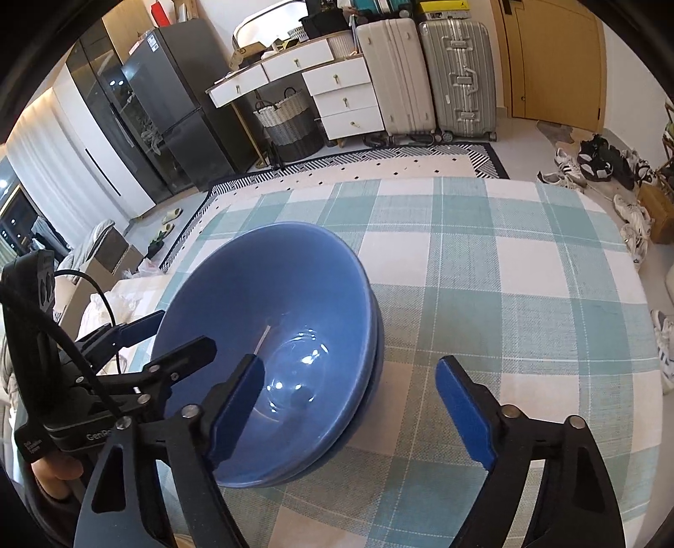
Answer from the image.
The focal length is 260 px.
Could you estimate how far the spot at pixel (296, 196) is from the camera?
approx. 0.371 metres
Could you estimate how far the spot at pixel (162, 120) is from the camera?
approx. 1.163 metres
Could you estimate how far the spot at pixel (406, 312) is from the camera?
approx. 0.215 metres
